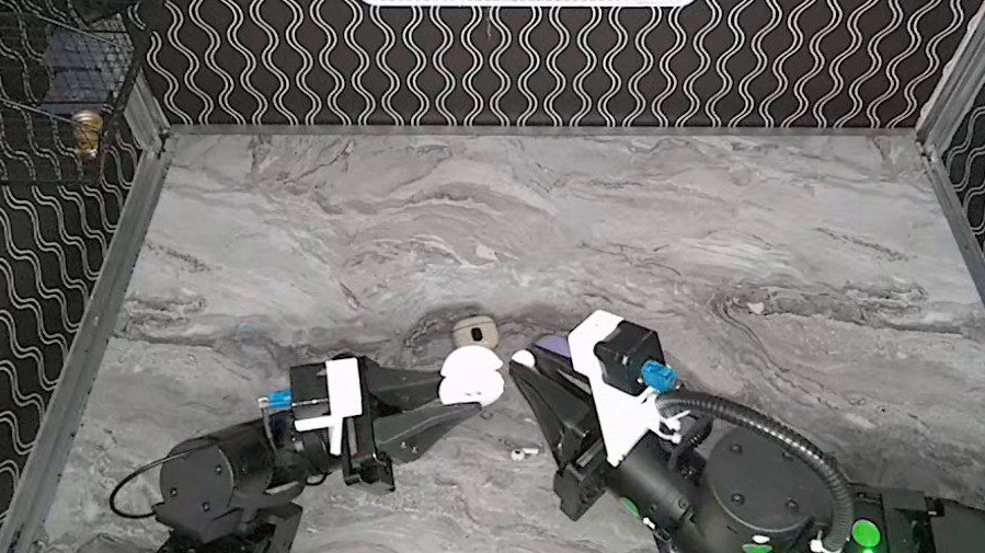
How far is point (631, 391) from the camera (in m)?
0.463
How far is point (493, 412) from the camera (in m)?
0.629
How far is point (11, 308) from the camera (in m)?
0.920
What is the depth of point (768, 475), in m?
0.424
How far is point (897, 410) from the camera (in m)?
0.952
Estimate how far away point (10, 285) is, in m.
0.919
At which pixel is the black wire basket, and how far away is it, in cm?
(25, 71), 95.2 cm
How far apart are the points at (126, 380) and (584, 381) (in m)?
0.709
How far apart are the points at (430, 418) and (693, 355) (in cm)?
48.6
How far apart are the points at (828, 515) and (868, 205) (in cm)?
84.0
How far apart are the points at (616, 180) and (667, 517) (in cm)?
72.5
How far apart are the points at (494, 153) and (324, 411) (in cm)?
69.9
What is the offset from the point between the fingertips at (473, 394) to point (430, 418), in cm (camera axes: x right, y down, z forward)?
-3.2, 1.4, -1.8
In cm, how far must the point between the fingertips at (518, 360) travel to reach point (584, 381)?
10.5
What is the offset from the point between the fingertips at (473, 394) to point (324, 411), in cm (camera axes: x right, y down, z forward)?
-9.8, -0.5, -7.4
